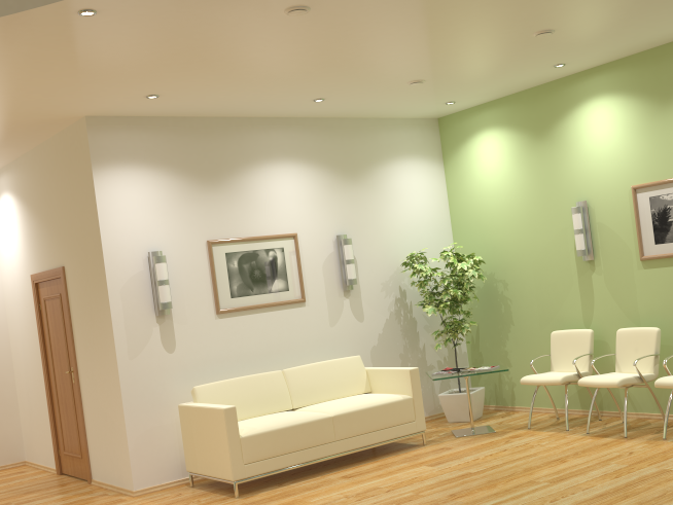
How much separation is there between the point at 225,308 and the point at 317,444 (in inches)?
65.0

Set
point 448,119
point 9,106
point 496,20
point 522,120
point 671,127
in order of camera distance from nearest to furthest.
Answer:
point 496,20, point 9,106, point 671,127, point 522,120, point 448,119

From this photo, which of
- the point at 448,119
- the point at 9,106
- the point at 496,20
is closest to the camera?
the point at 496,20

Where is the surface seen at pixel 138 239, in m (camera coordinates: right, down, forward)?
(-1.77, -0.12, 8.26)

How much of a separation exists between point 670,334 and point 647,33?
2.67 meters

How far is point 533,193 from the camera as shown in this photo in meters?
9.35

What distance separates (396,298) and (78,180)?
352 centimetres

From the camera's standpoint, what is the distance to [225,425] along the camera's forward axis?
7.39m

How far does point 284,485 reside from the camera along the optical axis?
760 centimetres

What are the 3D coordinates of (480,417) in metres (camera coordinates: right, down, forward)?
(1.54, 1.76, 9.65)

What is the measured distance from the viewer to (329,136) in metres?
9.56

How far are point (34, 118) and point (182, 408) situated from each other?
110 inches

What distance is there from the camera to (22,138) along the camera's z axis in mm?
8754

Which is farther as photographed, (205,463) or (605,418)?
(605,418)

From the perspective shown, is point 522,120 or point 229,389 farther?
point 522,120

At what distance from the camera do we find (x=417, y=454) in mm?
8188

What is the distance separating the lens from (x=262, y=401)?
833cm

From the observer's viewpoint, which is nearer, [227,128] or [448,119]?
[227,128]

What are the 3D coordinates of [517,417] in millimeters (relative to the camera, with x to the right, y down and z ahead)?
(1890, 1722, 9417)

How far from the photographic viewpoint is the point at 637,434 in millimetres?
7742

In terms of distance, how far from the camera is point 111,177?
8.18 metres

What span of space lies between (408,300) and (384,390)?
1384 millimetres

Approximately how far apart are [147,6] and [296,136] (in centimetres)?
403
